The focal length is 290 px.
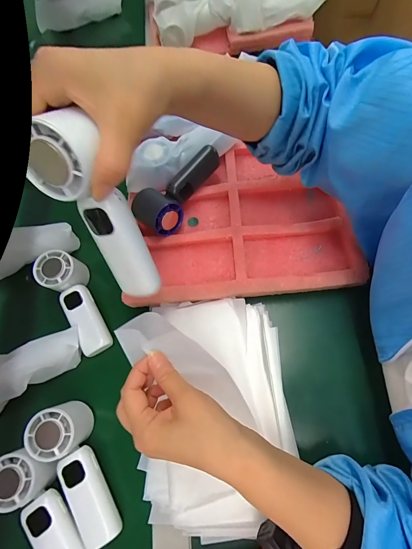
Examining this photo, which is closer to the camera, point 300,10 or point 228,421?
point 228,421

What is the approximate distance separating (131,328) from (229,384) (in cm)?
11.6

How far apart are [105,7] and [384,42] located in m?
0.696

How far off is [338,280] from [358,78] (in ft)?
0.727

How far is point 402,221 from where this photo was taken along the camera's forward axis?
0.230 meters

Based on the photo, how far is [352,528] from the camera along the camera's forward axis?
0.734 ft

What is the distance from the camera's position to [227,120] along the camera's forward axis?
285mm

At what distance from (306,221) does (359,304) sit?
0.142 m

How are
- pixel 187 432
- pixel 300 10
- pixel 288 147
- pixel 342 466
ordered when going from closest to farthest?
pixel 187 432 → pixel 342 466 → pixel 288 147 → pixel 300 10

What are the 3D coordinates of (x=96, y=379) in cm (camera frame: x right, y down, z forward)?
(-16.4, 16.1, 45.7)

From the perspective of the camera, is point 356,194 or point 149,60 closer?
point 149,60

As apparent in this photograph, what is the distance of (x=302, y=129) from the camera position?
296 mm

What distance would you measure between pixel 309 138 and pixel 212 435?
303 mm

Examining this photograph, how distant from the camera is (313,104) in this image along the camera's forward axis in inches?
11.10

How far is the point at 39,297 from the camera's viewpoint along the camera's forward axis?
455 millimetres

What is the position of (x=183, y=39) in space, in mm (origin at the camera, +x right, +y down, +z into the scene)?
(-43, -470, 600)

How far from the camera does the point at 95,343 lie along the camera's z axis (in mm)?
405

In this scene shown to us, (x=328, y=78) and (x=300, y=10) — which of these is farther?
(x=300, y=10)

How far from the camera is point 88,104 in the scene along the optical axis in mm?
202

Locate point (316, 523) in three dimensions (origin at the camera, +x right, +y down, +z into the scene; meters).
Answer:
(0.088, 0.198, 0.224)

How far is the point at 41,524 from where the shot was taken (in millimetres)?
322

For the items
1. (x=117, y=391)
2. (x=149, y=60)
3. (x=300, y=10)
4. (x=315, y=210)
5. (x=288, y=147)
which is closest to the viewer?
(x=149, y=60)

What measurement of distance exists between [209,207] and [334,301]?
0.234 m
